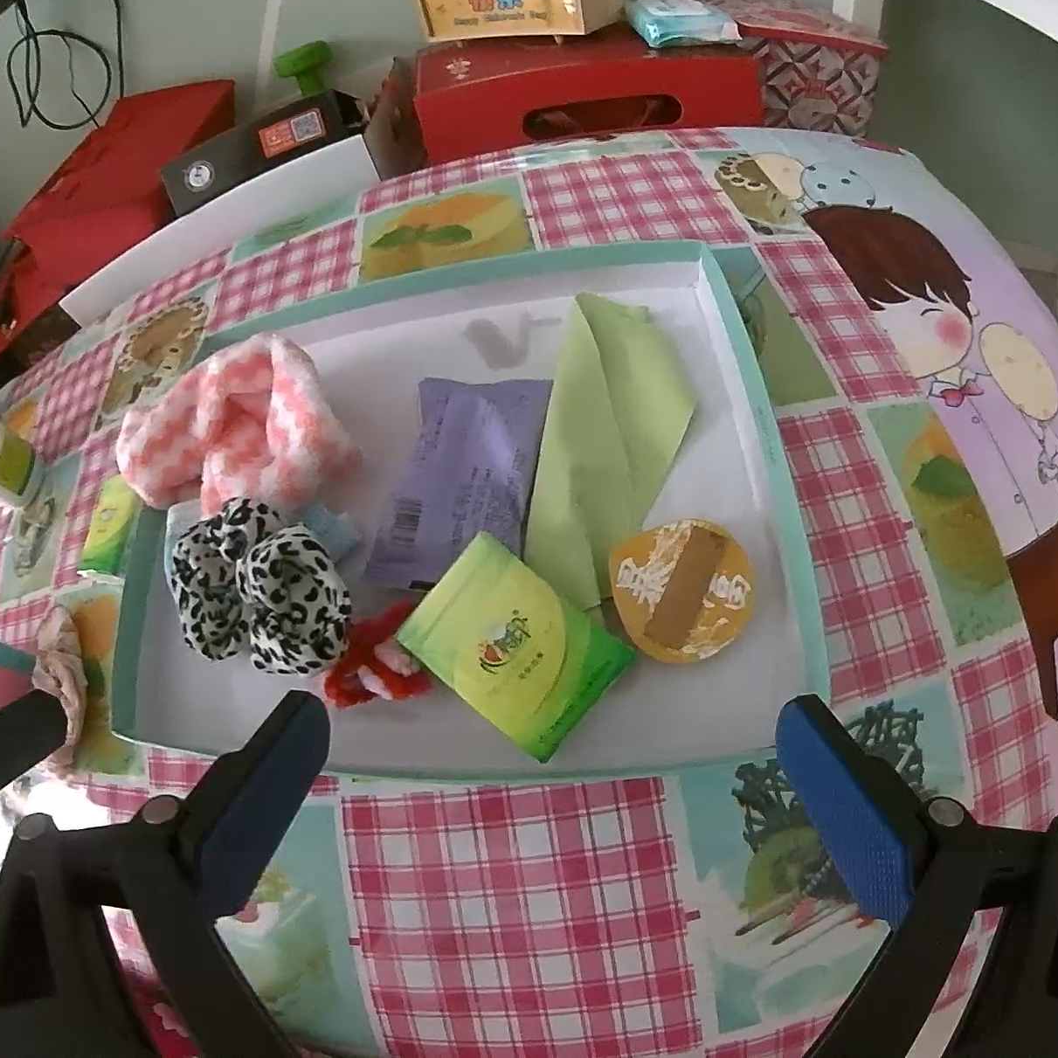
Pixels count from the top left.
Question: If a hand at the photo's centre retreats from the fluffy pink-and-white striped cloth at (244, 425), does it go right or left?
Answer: Right.

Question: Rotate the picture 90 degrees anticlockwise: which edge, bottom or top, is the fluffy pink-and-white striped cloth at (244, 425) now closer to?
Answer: Bottom.

